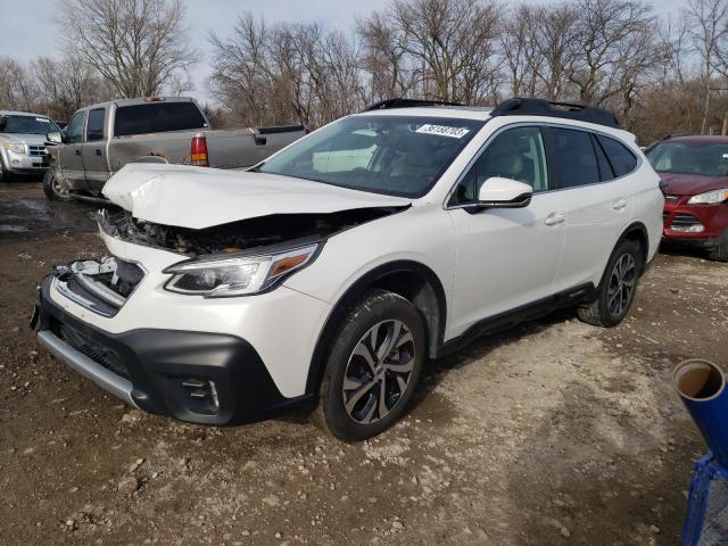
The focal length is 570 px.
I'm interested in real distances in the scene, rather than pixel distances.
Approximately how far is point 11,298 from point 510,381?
13.2ft

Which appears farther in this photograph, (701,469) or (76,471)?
(76,471)

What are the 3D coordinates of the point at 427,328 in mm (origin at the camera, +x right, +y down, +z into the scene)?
(343, 300, 3096)

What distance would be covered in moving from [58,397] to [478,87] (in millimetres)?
34480

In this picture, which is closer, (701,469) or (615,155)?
(701,469)

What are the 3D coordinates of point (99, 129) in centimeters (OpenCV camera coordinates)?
(-411, -224, 886)

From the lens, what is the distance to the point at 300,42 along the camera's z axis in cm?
3616

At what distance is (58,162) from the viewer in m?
10.3

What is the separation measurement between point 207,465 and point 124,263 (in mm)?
1057

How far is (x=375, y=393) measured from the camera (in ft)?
9.56

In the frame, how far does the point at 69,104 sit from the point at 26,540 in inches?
2055

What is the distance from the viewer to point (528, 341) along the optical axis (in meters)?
4.49

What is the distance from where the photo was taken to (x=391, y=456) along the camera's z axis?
286 centimetres

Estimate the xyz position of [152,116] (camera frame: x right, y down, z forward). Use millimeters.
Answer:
(-3262, -2418, 8805)

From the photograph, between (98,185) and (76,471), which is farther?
(98,185)

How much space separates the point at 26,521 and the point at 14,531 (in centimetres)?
6

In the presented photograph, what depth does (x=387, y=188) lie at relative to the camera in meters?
3.19

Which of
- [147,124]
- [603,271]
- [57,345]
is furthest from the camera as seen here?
[147,124]

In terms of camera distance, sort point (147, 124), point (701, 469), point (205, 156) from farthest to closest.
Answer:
1. point (147, 124)
2. point (205, 156)
3. point (701, 469)

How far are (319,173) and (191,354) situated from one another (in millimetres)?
1672

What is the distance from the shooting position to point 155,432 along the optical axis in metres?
2.93

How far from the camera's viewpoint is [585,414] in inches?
135

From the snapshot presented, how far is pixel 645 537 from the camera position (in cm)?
243
